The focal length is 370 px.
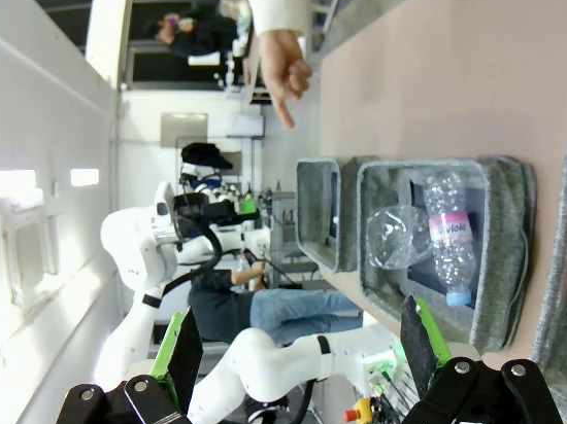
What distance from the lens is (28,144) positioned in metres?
2.59

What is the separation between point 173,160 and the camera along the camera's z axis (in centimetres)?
566.4

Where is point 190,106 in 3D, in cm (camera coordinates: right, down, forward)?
(-148.2, -167.9, 570.6)

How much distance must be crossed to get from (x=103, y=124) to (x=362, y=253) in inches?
206.42

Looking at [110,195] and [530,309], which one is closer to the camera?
[530,309]

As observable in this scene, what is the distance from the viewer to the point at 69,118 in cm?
354.8

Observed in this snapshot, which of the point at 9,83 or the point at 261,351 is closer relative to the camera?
the point at 261,351

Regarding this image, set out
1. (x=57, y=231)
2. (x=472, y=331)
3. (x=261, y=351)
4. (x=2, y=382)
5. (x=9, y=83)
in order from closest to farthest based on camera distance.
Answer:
(x=472, y=331) → (x=261, y=351) → (x=2, y=382) → (x=9, y=83) → (x=57, y=231)

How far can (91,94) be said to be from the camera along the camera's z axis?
13.820 ft

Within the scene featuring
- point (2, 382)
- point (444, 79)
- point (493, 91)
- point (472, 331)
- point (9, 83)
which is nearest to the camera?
point (472, 331)

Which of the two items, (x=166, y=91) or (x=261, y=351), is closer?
(x=261, y=351)

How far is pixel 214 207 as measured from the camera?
2.352 ft

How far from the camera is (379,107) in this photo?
2.251ft

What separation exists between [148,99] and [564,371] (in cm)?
613.0

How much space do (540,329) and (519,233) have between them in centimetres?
11.9

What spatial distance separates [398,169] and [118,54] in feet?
19.71

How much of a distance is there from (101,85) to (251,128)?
2387 mm

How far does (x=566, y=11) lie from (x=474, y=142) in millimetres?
214

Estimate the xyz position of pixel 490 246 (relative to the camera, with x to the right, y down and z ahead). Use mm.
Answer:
(203, 34, 330)

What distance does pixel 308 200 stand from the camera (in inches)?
37.61

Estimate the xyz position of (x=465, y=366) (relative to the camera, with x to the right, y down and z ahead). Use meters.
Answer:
(0.054, 0.046, 0.096)

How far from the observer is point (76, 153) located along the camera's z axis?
3808 millimetres

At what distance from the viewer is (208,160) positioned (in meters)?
5.29
